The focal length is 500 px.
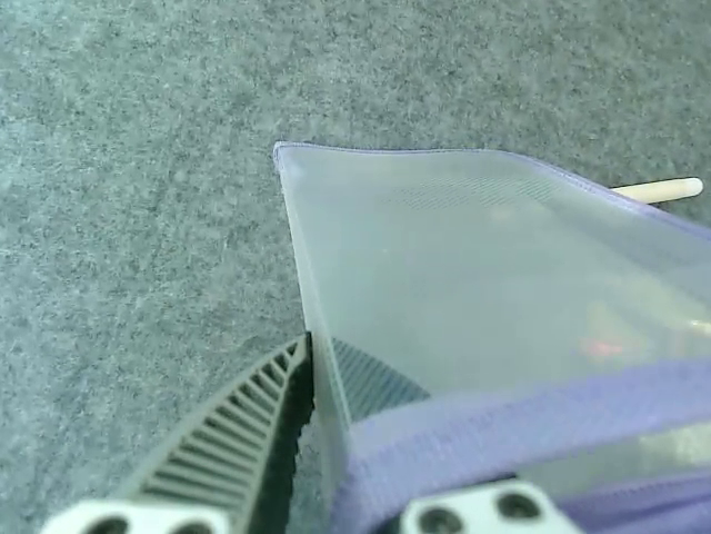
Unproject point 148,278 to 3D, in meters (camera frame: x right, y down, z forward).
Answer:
(-0.098, 0.005, 0.240)

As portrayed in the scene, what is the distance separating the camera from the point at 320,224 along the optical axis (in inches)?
9.41

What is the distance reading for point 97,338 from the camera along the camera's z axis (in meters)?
0.232

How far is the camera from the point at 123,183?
242 mm

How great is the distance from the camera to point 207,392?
0.784ft

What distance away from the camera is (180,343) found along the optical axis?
9.42 inches

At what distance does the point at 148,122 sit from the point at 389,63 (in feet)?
0.431

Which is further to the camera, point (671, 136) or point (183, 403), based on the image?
point (671, 136)

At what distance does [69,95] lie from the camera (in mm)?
241

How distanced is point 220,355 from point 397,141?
14.5 centimetres

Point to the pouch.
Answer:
(478, 290)

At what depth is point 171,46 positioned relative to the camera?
10.01 inches

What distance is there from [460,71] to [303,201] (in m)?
0.124

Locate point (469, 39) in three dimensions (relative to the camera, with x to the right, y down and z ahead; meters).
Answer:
(0.067, -0.131, 0.291)

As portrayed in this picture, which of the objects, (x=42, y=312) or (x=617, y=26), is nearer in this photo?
(x=42, y=312)

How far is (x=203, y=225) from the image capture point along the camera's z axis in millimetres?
248

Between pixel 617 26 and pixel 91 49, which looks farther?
pixel 617 26
